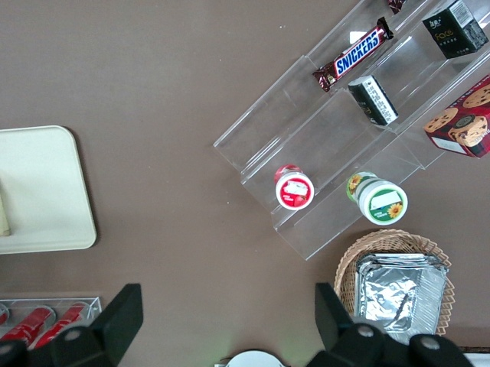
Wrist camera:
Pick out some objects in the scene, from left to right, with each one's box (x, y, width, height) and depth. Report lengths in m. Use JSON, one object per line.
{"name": "clear acrylic stepped rack", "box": [214, 0, 276, 259], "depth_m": 0.583}
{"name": "white round object", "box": [276, 171, 39, 39], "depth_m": 0.388}
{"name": "chocolate bar", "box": [312, 18, 82, 74], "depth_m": 0.480}
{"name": "wicker basket", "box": [335, 229, 120, 106], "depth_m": 0.617}
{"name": "chocolate bar", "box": [348, 76, 50, 49], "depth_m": 0.417}
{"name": "white round object", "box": [357, 180, 51, 46], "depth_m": 0.360}

